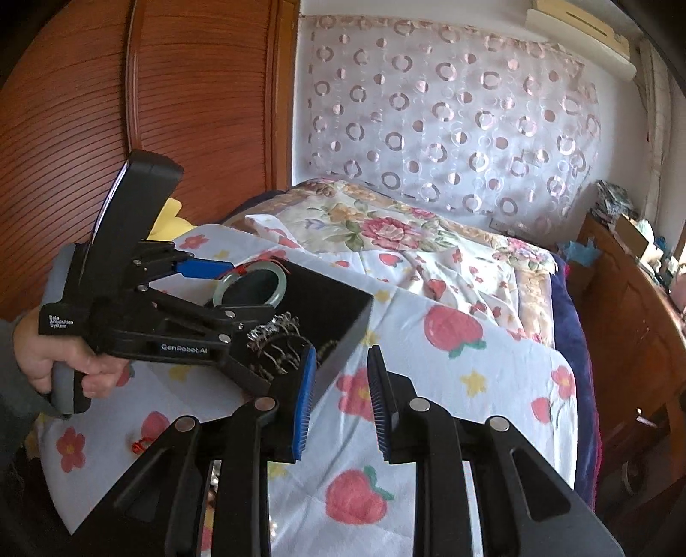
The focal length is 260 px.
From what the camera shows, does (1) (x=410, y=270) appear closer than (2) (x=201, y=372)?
No

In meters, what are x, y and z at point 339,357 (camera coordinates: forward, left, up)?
(0.219, 0.002, -0.058)

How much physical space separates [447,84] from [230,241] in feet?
6.053

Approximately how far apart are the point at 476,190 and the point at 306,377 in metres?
2.025

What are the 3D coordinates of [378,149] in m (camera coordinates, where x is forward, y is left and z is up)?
(1.831, -0.281, 1.077)

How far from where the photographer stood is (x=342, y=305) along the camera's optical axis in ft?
0.863

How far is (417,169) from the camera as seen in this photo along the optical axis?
1.794 m

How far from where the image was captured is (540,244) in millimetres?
1577

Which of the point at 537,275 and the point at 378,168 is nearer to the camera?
the point at 537,275

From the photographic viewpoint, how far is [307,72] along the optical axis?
1621mm

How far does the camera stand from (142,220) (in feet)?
0.311

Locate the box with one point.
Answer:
(343, 317)

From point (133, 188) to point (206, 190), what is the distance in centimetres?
104.5

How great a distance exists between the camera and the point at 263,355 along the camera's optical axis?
245 millimetres

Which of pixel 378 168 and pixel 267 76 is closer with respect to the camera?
pixel 267 76

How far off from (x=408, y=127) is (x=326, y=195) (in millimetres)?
1007

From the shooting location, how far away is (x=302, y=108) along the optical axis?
6.061 feet

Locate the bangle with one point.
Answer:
[281,280]

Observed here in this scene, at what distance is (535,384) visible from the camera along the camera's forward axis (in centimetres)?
23.0
